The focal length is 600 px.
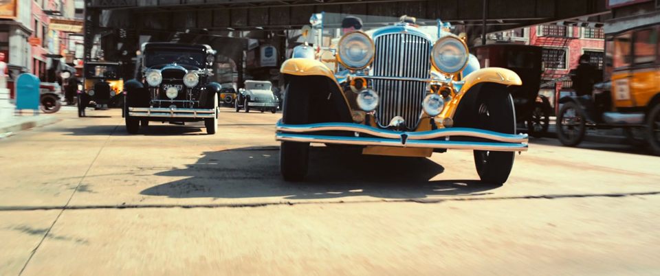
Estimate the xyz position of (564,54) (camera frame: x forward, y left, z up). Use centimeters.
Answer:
(4744, -1856, 662)

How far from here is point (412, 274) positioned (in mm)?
2877

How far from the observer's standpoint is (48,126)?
13.9 m

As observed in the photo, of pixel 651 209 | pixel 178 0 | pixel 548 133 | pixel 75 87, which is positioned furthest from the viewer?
pixel 178 0

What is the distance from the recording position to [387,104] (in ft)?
18.9

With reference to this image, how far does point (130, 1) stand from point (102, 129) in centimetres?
2406

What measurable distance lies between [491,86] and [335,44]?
2.47 meters

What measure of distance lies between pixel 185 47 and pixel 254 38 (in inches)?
1490

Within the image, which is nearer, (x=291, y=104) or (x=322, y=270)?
(x=322, y=270)

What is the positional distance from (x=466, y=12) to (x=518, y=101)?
42.0 ft

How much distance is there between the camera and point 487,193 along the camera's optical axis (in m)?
5.28

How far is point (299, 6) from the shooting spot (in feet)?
104

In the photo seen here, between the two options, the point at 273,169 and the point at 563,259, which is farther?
the point at 273,169

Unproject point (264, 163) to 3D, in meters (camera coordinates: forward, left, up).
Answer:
(7.20, 0.79, -0.30)

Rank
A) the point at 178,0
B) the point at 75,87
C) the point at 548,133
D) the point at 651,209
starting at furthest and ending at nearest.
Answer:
the point at 178,0 → the point at 75,87 → the point at 548,133 → the point at 651,209

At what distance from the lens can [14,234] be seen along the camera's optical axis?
3447mm

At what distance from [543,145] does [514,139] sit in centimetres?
771

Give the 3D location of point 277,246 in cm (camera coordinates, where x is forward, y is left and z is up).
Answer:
(335, 29, -61)

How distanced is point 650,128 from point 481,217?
7601 mm

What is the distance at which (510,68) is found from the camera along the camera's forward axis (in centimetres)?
1689

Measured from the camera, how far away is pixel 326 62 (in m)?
7.25

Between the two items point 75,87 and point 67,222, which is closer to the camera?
point 67,222

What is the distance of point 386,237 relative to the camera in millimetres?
3590
